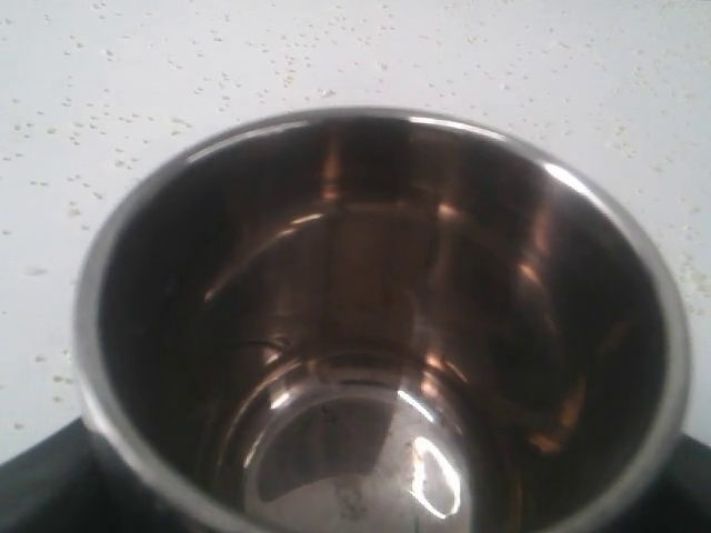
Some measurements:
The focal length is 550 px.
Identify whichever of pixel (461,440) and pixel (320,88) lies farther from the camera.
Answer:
Pixel (320,88)
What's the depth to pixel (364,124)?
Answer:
109 mm
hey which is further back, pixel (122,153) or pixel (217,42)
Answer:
Pixel (217,42)
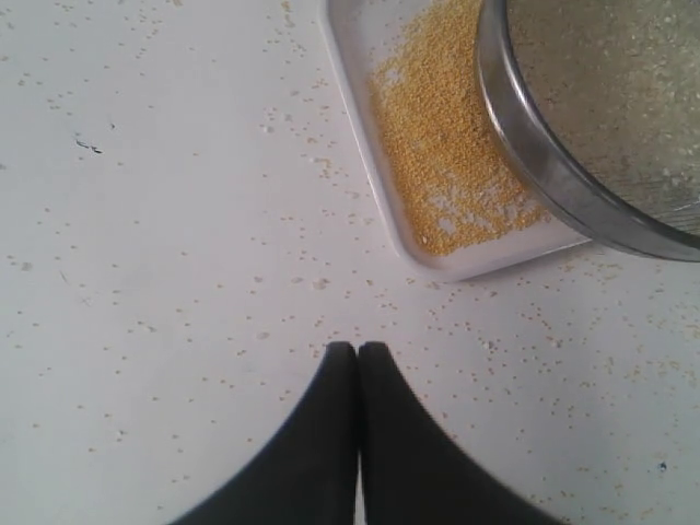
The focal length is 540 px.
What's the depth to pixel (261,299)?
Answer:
287 mm
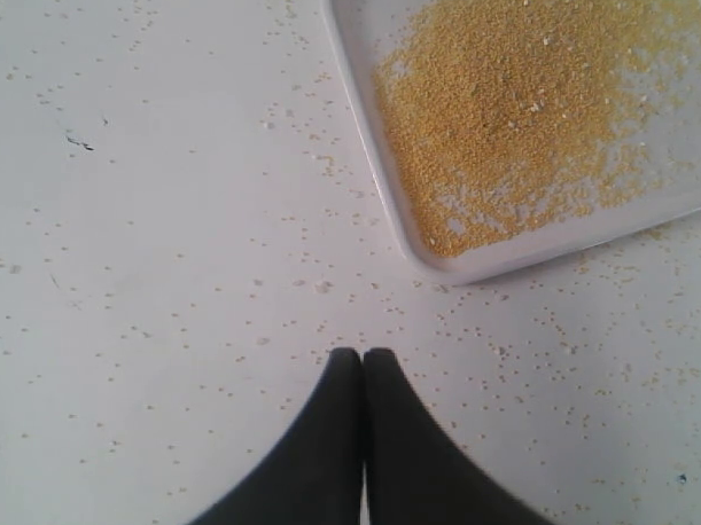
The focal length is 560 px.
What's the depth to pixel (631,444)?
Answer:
309 mm
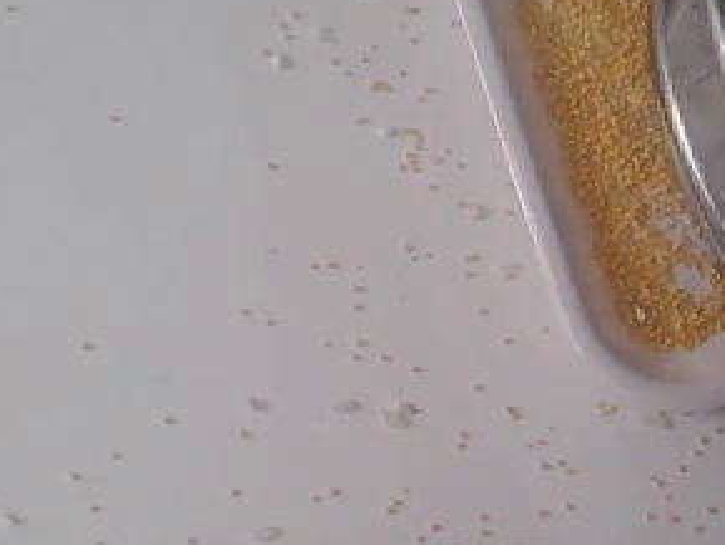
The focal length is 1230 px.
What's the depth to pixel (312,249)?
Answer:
300 mm
